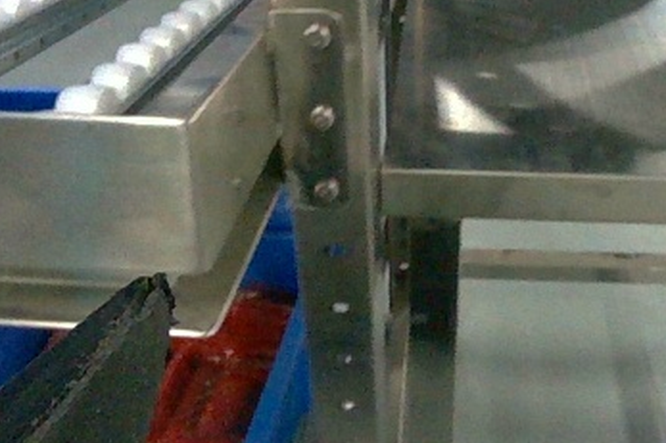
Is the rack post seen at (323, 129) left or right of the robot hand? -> Left.
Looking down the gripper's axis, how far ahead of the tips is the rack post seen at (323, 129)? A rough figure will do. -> About 29 cm.
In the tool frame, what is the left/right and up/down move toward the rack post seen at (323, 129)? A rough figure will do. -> 6 cm left, 15 cm down.
